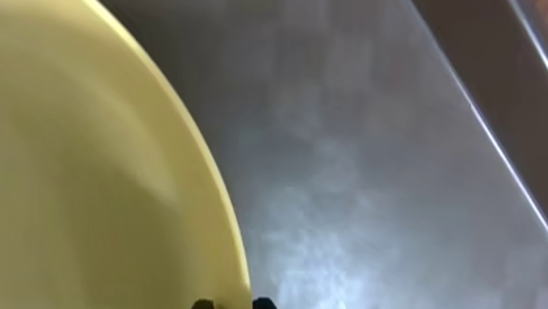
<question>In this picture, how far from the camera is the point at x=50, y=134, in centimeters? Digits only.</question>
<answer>8.9</answer>
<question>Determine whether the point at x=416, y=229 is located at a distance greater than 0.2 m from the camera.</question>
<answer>No.</answer>
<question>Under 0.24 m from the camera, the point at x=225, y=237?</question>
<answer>Yes.</answer>
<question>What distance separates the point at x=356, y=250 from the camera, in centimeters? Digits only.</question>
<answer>11.2</answer>
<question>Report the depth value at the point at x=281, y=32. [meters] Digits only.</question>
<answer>0.100</answer>
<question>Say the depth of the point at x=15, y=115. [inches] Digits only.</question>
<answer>3.4</answer>
